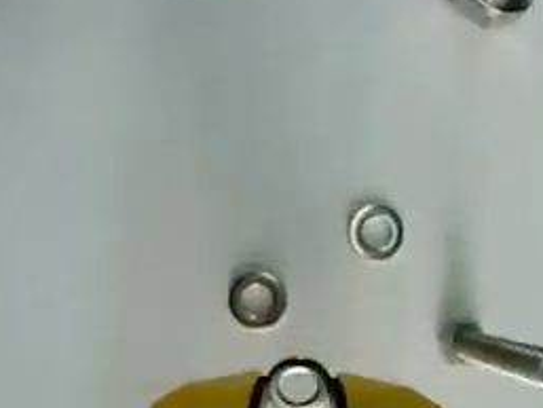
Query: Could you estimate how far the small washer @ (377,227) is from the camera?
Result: 15.1 centimetres
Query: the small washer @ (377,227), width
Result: 1.9 centimetres
